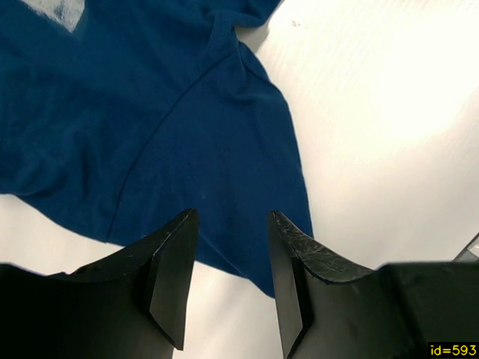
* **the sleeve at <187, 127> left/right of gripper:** Left
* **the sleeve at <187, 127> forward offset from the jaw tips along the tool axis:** 8.3 cm
